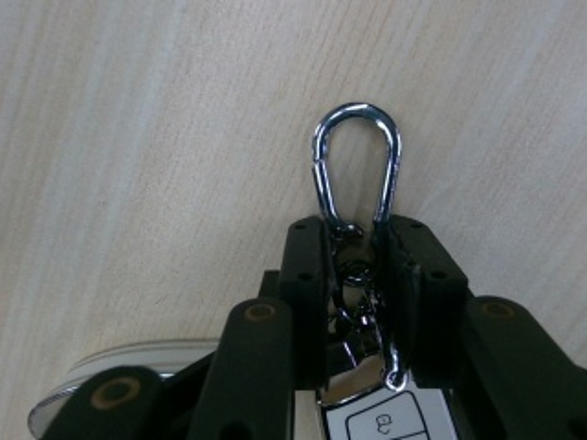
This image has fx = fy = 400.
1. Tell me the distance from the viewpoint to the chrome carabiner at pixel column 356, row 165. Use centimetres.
Estimated at 10.3 centimetres.
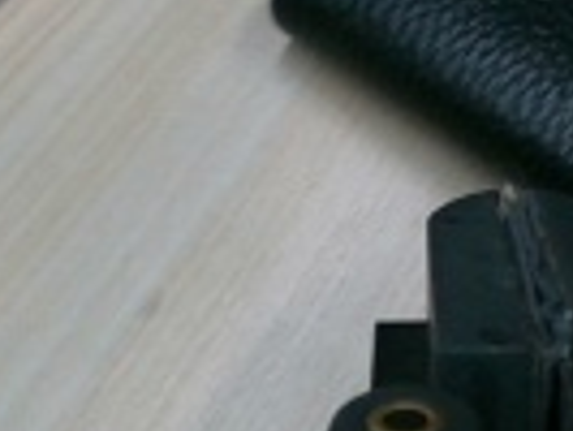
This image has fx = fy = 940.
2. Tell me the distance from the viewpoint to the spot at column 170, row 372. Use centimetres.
Estimated at 12.9 centimetres.
